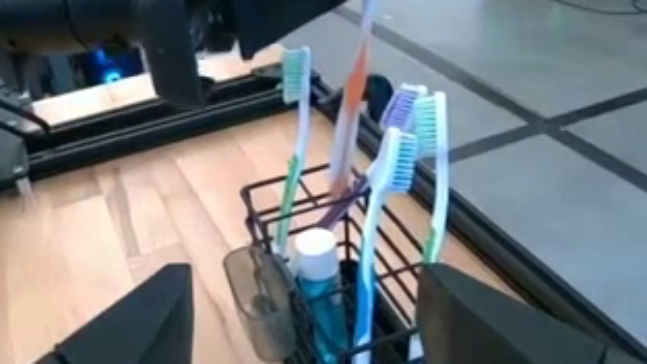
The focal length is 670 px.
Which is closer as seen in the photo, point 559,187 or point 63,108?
point 63,108

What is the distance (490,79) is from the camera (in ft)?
8.511

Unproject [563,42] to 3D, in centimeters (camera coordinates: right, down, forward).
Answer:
(96.5, -57.0, 283.9)

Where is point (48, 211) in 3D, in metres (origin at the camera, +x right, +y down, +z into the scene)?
(-0.250, 0.027, 0.584)

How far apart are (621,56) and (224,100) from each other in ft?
7.760

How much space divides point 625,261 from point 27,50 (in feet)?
5.457

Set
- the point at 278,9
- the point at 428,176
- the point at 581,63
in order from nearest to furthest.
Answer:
the point at 278,9 < the point at 428,176 < the point at 581,63

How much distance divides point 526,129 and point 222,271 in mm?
1938

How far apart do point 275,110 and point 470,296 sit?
629mm

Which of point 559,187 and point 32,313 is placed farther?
point 559,187

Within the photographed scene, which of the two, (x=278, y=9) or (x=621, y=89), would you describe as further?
(x=621, y=89)

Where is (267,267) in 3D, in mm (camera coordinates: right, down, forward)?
(-31, 47, 365)

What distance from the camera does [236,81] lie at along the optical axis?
732 millimetres

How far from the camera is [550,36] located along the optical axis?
290.6 centimetres

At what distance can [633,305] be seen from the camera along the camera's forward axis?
5.263 feet

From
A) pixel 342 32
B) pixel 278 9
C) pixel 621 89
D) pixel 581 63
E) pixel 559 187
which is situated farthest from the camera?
pixel 342 32

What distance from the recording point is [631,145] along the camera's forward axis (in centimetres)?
216.2

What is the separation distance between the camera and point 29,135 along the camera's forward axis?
64.3cm

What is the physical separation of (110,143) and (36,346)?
25.4 cm

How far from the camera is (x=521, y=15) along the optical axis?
310.0 cm

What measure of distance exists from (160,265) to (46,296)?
0.089 meters

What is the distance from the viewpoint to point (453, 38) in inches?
115.43

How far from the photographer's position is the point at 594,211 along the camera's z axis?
189.4 cm
